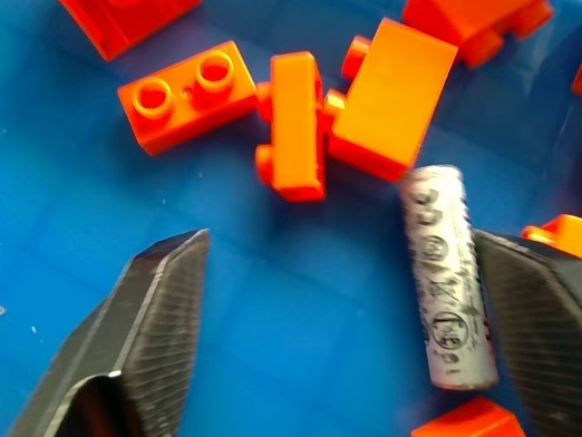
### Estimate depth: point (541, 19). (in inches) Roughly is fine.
Its depth is about 5in.

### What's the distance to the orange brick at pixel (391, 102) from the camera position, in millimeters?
I'd estimate 102mm.

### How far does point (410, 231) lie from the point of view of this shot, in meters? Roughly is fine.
Looks like 0.11m.

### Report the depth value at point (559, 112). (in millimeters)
It's roughly 124mm from the lens.

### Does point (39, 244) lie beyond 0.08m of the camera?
yes

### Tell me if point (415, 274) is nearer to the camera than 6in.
yes

